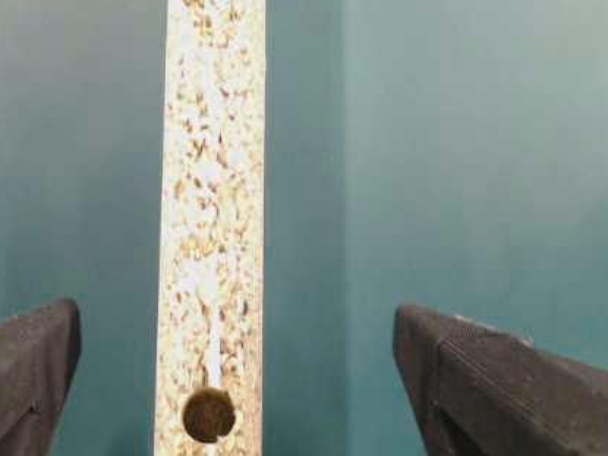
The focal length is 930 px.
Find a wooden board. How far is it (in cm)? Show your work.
Location: (213, 235)
Opposite edges: (160, 270), (262, 273)
Span in pixels = √((262 - 160)² + (273 - 270)²) = 102 px
Real span ≈ 1.5 cm
Depth = focal length × real span / span in pixels = 930 × 1.5 / 102 = 13.7 cm
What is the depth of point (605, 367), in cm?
18.8
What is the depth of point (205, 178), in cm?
13.9
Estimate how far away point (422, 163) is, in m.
0.193
